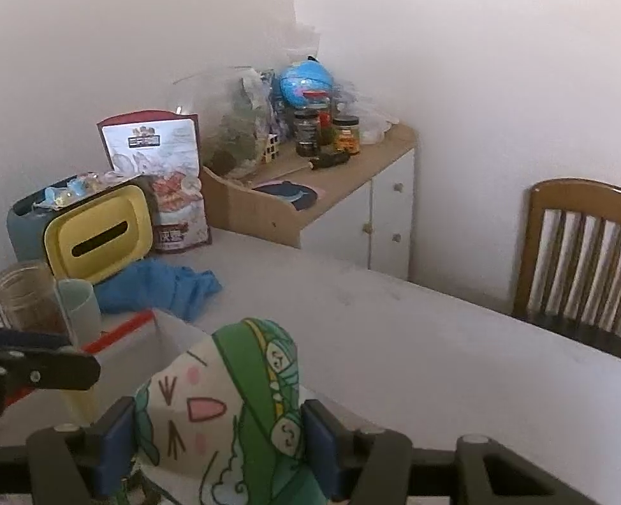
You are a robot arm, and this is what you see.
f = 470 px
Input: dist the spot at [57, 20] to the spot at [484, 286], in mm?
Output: ~1224mm
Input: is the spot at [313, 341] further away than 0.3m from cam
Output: yes
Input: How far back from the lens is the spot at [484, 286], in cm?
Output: It's roughly 130.2cm from the lens.
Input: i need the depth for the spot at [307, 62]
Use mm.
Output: It's about 1196mm away.
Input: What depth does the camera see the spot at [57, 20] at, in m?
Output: It's about 0.668m away.
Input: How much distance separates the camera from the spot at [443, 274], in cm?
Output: Its depth is about 136.2cm.
